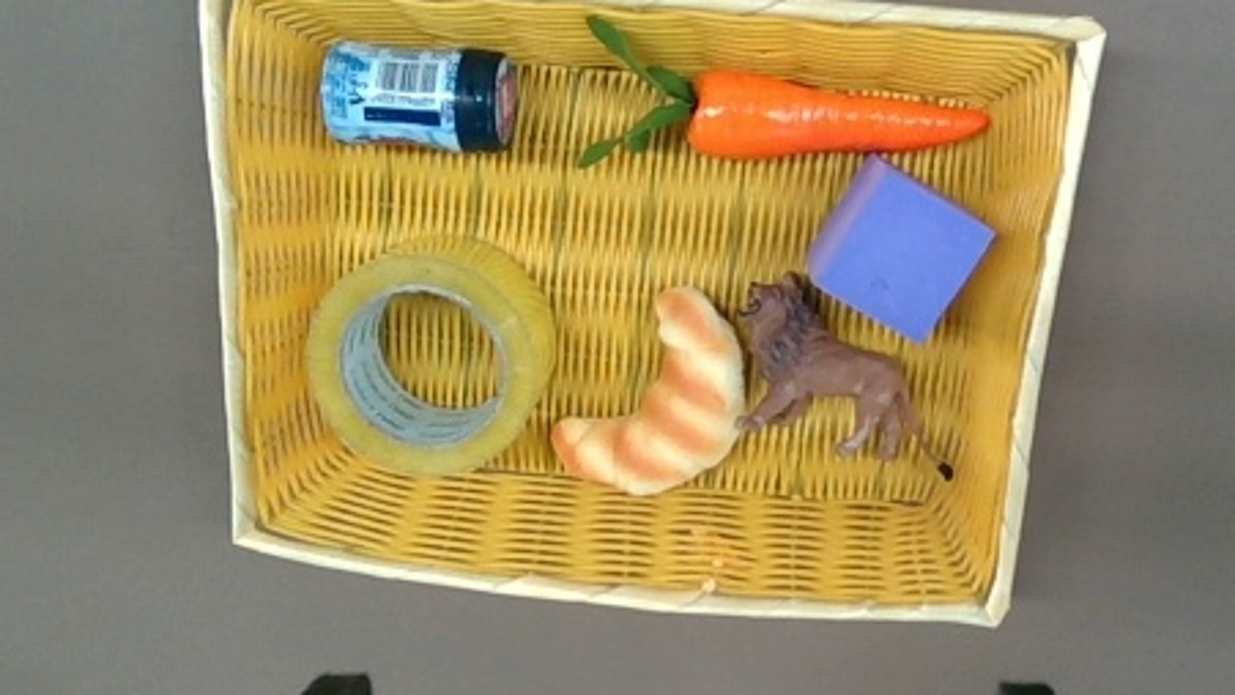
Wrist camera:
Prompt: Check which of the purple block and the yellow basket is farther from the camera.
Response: The yellow basket

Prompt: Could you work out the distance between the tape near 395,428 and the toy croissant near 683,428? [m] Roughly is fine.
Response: 0.14m

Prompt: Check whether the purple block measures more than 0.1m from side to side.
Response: No

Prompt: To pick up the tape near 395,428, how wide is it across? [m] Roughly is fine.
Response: 0.12m

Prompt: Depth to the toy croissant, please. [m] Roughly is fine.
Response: 0.53m

